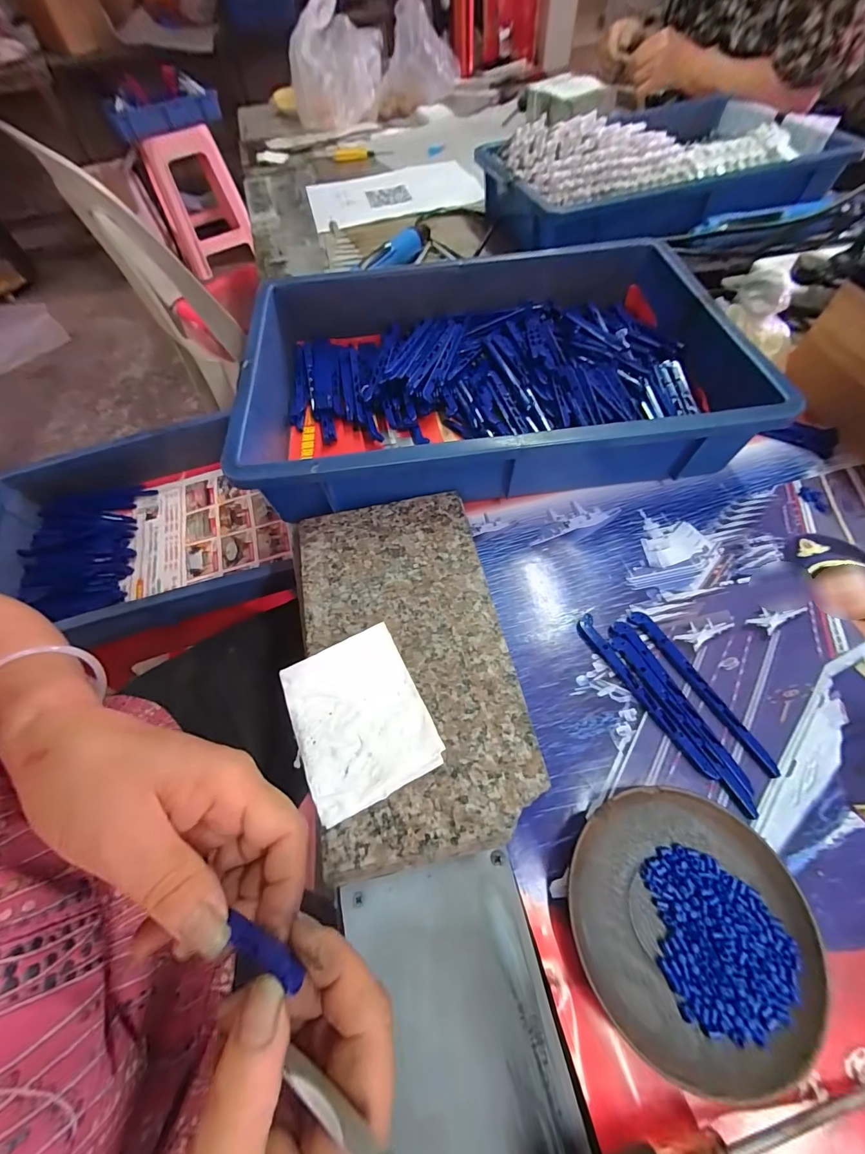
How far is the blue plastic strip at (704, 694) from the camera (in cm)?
26.6
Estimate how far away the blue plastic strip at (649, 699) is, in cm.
26.7
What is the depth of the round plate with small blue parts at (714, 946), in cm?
20.1
